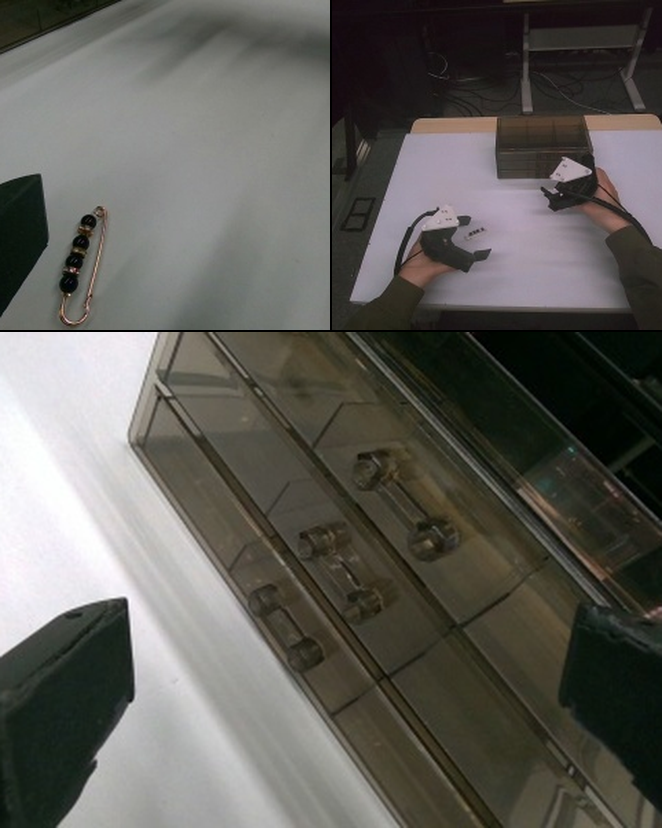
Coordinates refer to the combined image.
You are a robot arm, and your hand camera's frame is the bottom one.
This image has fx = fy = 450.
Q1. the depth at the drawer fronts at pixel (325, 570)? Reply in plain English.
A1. In this image, the depth of the drawer fronts at pixel (325, 570) is roughly 15.1cm.

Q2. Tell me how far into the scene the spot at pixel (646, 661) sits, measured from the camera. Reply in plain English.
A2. As far as I can tell, the spot at pixel (646, 661) is 7.2cm from the camera.

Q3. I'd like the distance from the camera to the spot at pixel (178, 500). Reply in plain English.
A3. From where the picture was taken, the spot at pixel (178, 500) is about 19.1cm away.

